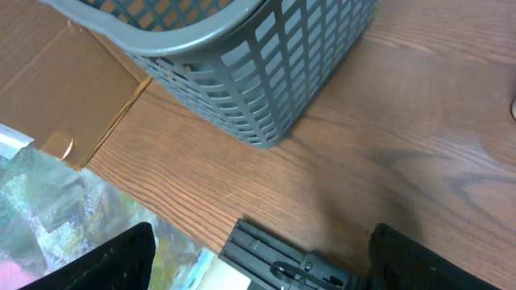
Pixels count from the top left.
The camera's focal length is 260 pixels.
[request] Please report the left/right offset of the basket near [244, 55] from the gripper. Use centimeters.
[reply] left by 1.2 centimeters
[request] How far forward along the gripper's pointing direction does the basket near [244, 55] sit relative to the gripper's fingertips? Use centimeters.
[reply] approximately 15.2 centimeters
[request] In the camera's picture, would you move the gripper up or down to point at the basket near [244, 55]?
[reply] up
